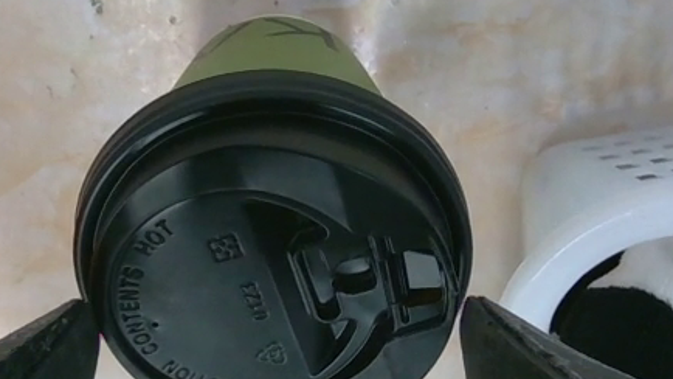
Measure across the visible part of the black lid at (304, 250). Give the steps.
Actual size ≈ 8.2 cm
Opposite edges: (76, 250), (469, 250)
Apparent size = 469 - 76 = 393 px
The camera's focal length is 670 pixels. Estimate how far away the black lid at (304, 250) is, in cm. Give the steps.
Depth = focal length · actual size / apparent size = 670 · 8.2 / 393 = 14.0 cm
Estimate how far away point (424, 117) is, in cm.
25.2
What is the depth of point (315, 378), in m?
0.15
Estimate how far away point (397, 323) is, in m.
0.14
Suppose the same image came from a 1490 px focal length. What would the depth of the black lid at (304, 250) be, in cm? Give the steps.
Depth = focal length · actual size / apparent size = 1490 · 8.2 / 393 = 31.1 cm
